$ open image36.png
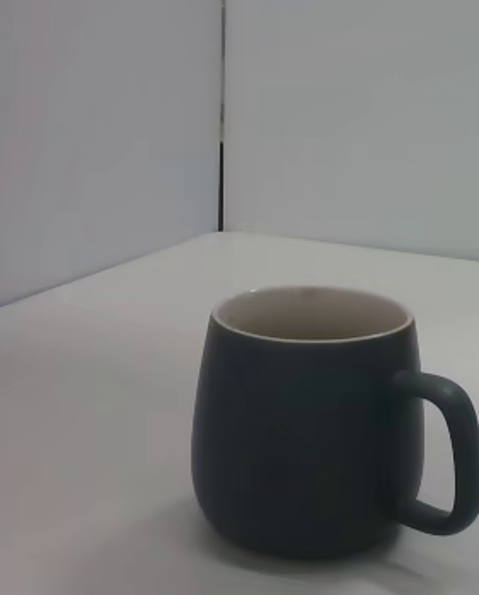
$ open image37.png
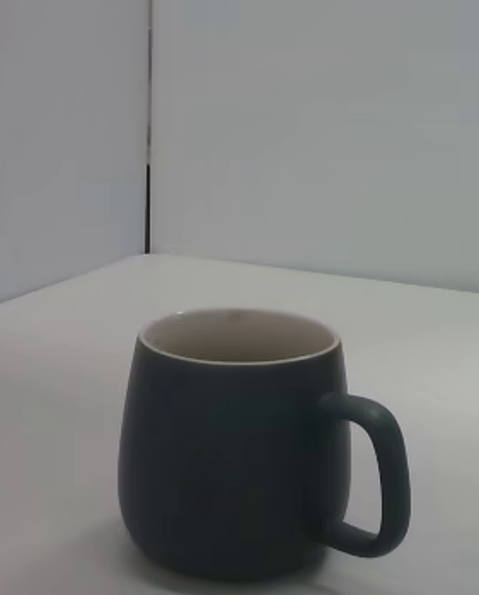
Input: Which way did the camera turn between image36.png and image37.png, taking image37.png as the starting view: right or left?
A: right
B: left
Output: B: left
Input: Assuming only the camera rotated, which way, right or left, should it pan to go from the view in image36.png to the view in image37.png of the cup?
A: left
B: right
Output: B: right
